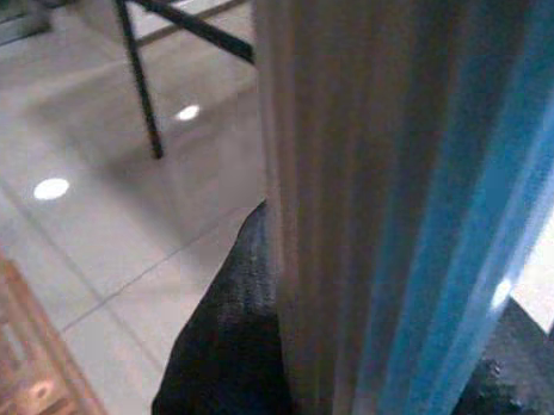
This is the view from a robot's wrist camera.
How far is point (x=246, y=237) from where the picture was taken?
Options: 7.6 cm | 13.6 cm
7.6 cm
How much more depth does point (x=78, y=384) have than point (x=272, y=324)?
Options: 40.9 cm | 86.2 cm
40.9 cm
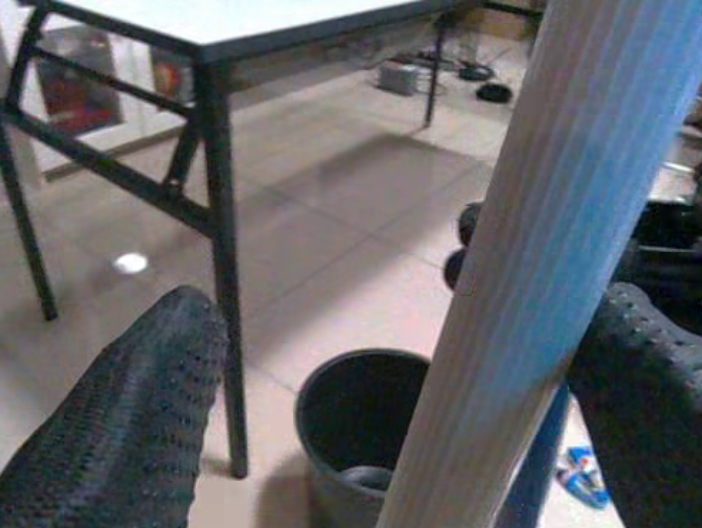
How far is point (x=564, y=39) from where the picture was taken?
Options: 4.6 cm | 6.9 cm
6.9 cm
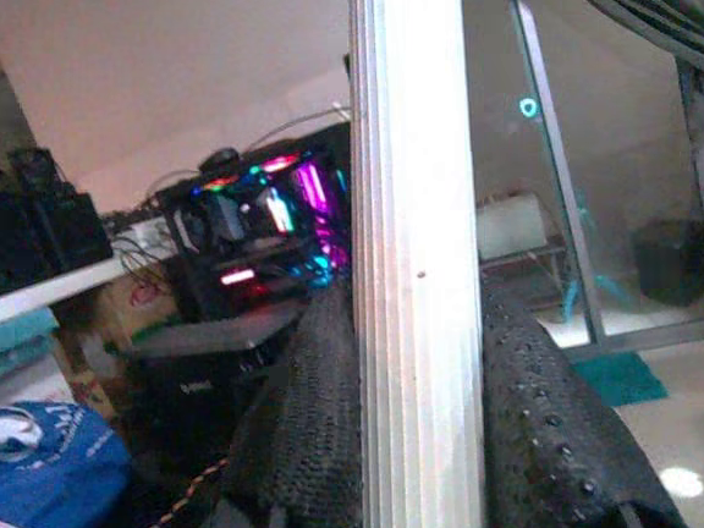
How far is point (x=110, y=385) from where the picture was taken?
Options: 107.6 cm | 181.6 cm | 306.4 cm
107.6 cm
